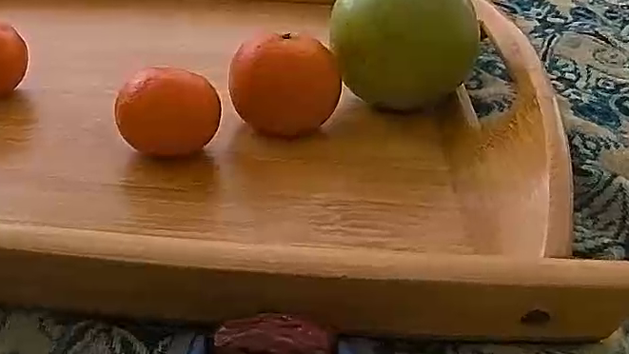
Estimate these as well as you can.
If sunlight bounced off a mirror at the green apple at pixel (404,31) and landed on the small bright orange at pixel (167,108), which way in the frame would the reflected light travel, left or right?
Left.
If the image were rotated by 180 degrees, would the green apple lie to the left or right of the small bright orange at pixel (167,108)?
Left.
If pixels are streamed from the bottom row upward, does the small bright orange at pixel (167,108) arrive before the green apple?
Yes.
